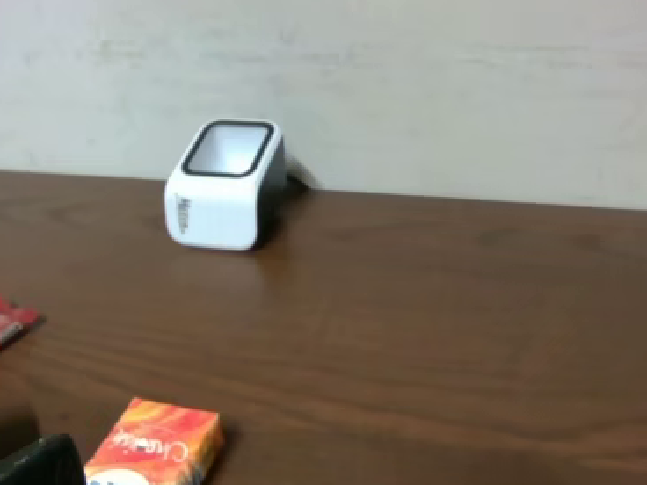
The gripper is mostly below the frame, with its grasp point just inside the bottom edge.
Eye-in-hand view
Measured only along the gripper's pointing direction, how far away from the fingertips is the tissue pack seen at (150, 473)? 0.131 meters ahead.
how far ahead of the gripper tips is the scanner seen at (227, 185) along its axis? 0.405 meters along the approach axis.
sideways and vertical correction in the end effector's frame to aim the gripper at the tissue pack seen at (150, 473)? Move the gripper 0.101 meters left and 0.127 meters down.
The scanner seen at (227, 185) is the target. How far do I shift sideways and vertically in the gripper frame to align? Aligning the claw with the scanner seen at (227, 185) in gripper coordinates takes 0.119 meters left and 0.066 meters down.
